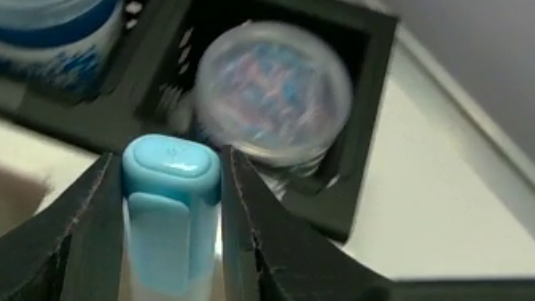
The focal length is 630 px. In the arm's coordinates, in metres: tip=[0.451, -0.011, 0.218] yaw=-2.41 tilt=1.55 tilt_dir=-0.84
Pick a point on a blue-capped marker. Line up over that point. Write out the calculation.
Blue-capped marker: pixel (171, 174)
Spot straight below the gripper: (172, 168)
Error right in the picture ≈ 0.000 m
Error up in the picture ≈ -0.008 m
Picture right, in the arm's axes = (cos(yaw), sin(yaw)) = (cos(-2.41), sin(-2.41)) = (-0.744, -0.668)
Picture up, in the arm's axes = (-sin(yaw), cos(yaw)) = (0.668, -0.744)
Move = error right * picture right + error up * picture up = 0.000 * (-0.744, -0.668) + (-0.008) * (0.668, -0.744) = (-0.005, 0.006) m
Target = tip + move = (0.451, -0.011) + (-0.005, 0.006) = (0.446, -0.005) m
Length of the move = sqrt((-0.005)^2 + 0.006^2) = 0.008 m
Lined up already (within 0.02 m)? 0.008 < 0.02, so yes
